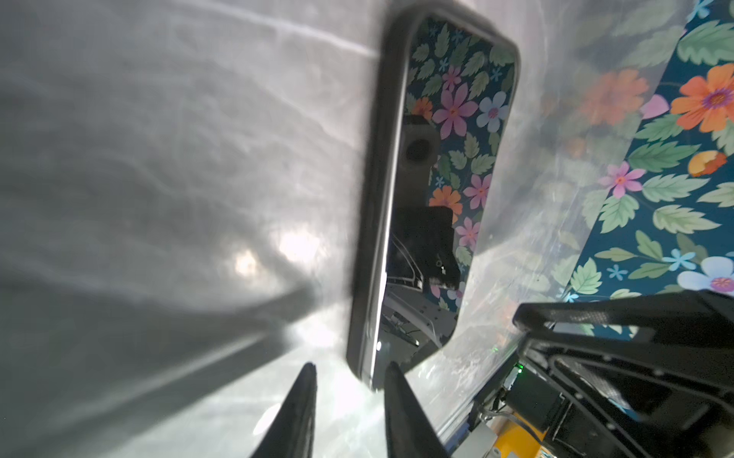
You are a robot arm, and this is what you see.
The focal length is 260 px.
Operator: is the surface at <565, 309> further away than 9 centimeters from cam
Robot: yes
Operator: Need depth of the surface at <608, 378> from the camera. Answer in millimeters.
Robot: 117 millimeters
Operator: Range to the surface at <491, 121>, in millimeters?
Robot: 108 millimeters
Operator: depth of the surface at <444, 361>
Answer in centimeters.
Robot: 22.2 centimeters
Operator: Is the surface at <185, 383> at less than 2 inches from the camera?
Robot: no
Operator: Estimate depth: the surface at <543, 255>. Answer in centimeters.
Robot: 31.6 centimeters
